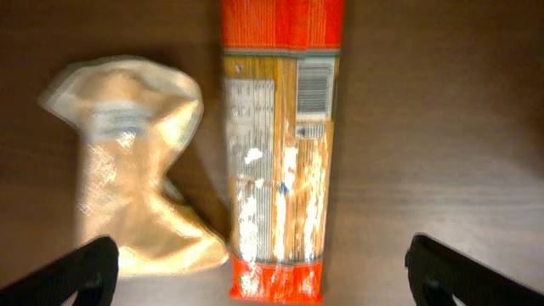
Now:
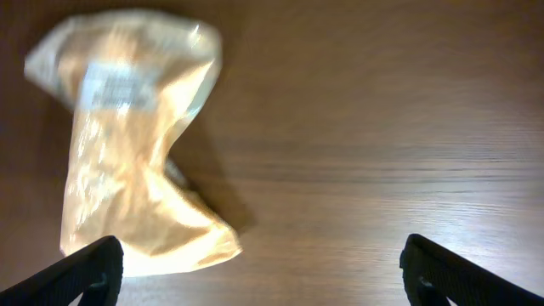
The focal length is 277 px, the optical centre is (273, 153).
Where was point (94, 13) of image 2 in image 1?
[102, 56]
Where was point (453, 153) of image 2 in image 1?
[422, 177]
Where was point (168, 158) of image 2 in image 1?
[166, 177]
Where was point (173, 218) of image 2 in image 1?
[170, 228]
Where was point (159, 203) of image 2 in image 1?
[159, 216]
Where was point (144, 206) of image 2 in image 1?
[146, 218]
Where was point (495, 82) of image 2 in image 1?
[462, 114]
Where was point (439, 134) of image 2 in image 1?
[408, 160]
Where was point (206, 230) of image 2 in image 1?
[197, 239]
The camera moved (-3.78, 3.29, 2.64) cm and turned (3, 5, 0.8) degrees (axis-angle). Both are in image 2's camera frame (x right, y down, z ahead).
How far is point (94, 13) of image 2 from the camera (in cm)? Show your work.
Match in image 1: (102, 56)
Lens distortion: small
Without the rotation = (102, 56) rotated by (-3, -5, -0.8) degrees = (69, 69)
Disparity in y = 69 − 13 = 56 px
Pixels from centre = 69 − 153 = -84 px
Depth = (focal length × move down − pixels from centre × move ahead) / disparity = (277 × 3.29 − (-84) × 2.64) / 56 = (911.33 − (-221.76)) / 56 = 1133.09 / 56 = 20.2 cm
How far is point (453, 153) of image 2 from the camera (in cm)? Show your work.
Match in image 1: (422, 177)
Lens distortion: small
Without the rotation = (422, 177) rotated by (-3, -5, -0.8) degrees = (393, 189)
Disparity in x = 393 − 453 = -60 px
Pixels from centre = 393 − 273 = 120 px
Depth = (focal length × move right − pixels from centre × move ahead) / disparity = (277 × (-3.78) − 120 × 2.64) / (-60) = (-1047.06 − 316.8) / (-60) = -1363.86 / (-60) = 22.7 cm
